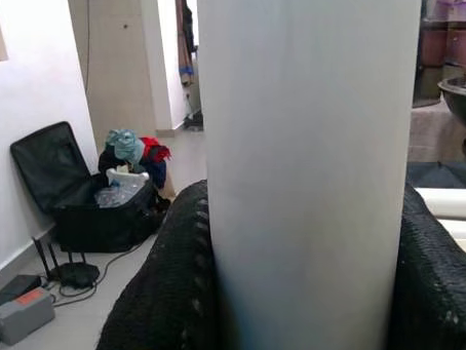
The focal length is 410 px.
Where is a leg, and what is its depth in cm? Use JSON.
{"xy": [302, 154], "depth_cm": 5.6}
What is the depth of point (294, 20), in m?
0.054
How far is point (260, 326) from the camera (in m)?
0.065
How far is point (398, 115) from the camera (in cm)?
6.0
